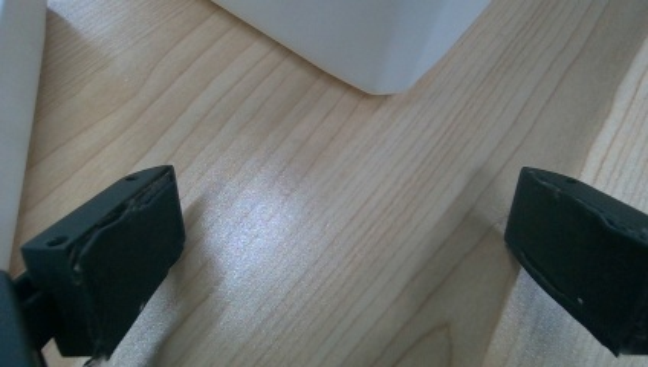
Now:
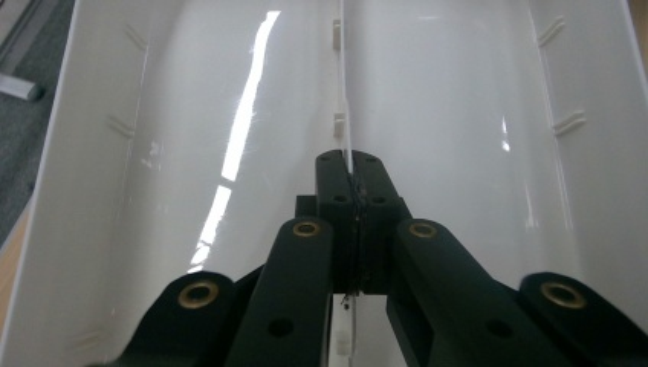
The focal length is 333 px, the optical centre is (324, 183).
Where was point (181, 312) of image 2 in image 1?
on the gripper
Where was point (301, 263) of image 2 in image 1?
on the gripper
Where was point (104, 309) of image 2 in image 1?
out of view
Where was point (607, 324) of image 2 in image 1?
on the gripper
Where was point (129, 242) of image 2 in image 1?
out of view
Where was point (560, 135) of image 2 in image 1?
out of view
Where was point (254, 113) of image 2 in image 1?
out of view
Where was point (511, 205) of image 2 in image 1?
out of view
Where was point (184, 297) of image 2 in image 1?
on the gripper
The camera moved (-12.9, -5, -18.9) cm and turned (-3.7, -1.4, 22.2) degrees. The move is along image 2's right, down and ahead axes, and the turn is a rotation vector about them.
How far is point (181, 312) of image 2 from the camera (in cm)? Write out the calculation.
In image 1: it moves with the camera, so can't triangulate
Estimated depth ~ 5.7 cm
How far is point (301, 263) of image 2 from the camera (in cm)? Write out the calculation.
In image 1: it moves with the camera, so can't triangulate
Estimated depth ~ 6.7 cm
